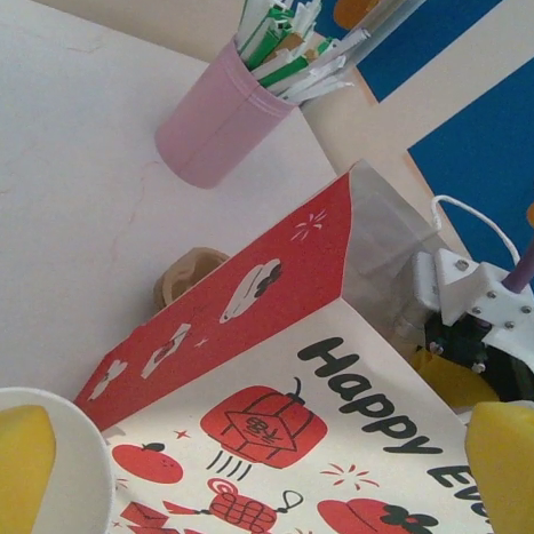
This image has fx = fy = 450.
width check, the pink cup vs 5.1 cm: is it wider
Write 1 for yes and 0 for no.

1

From the camera's point of view, which is nearer: the bag at (255, 411) or the pink cup?

the bag

